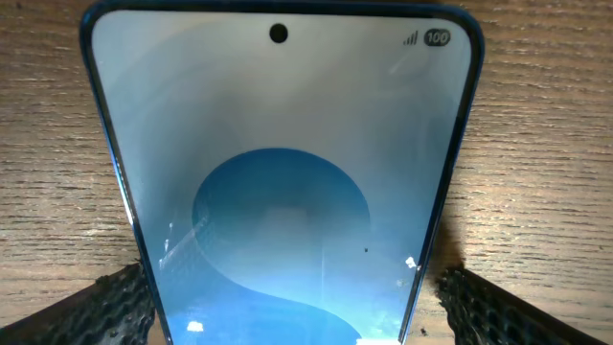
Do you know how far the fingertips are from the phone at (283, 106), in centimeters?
About 6 centimeters.

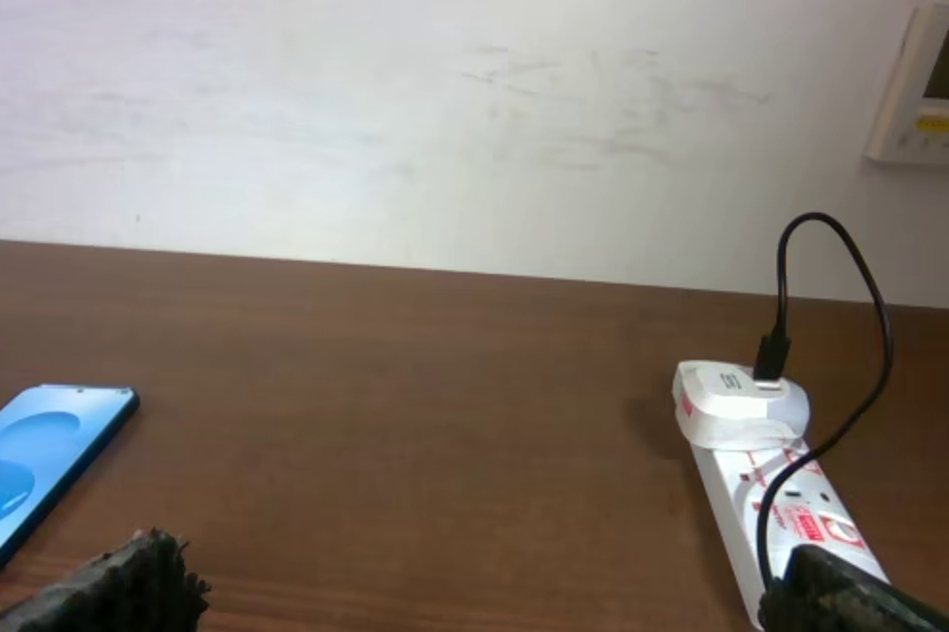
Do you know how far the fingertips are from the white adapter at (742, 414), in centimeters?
About 29 centimeters.

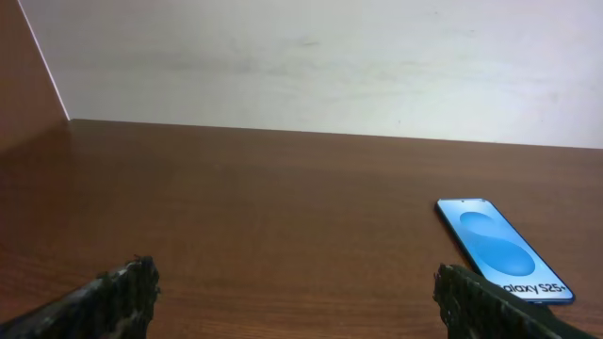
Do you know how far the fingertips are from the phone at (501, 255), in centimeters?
About 32 centimeters.

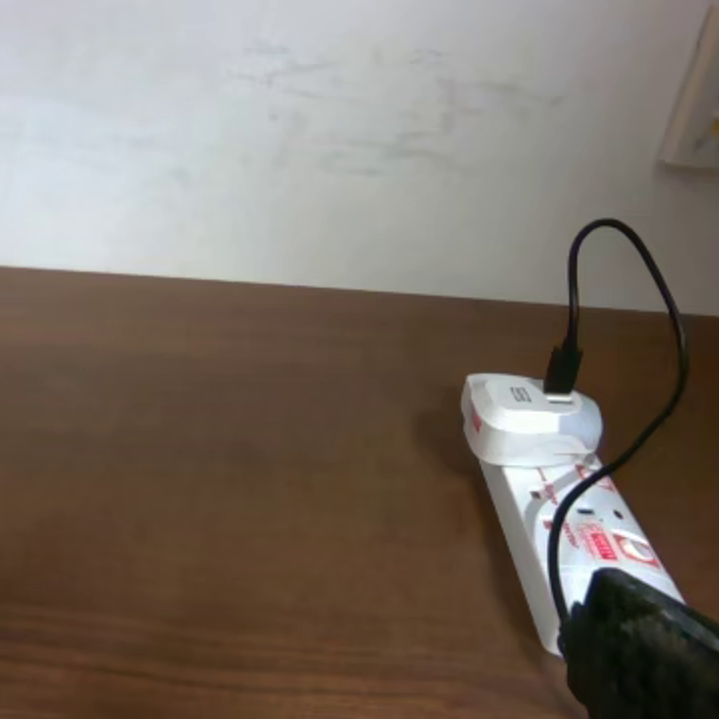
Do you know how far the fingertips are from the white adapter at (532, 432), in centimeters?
About 29 centimeters.

